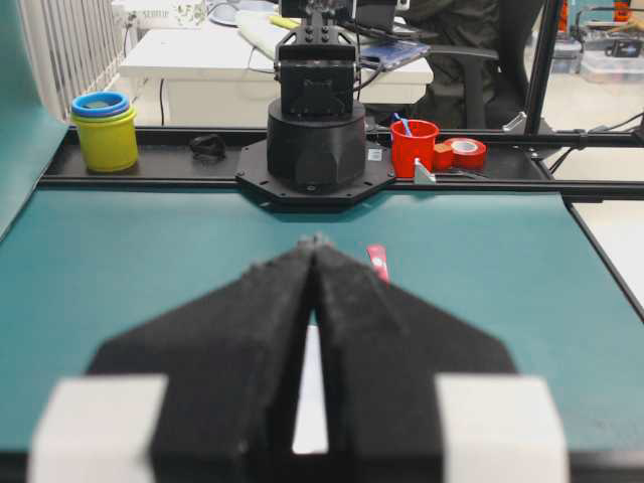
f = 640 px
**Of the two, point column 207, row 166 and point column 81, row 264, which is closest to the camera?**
Point column 81, row 264.

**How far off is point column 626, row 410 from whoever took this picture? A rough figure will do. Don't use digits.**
Four hundred ninety-eight millimetres.

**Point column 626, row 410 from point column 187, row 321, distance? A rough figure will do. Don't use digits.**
Five hundred fourteen millimetres.

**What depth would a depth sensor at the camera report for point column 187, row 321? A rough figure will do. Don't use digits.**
Seventy-three millimetres.

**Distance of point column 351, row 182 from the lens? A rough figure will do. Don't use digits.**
Seven hundred ninety millimetres.

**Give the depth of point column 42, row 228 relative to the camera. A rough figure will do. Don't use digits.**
Seven hundred twenty-two millimetres.

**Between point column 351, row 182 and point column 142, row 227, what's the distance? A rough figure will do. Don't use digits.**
Two hundred fifty-six millimetres.

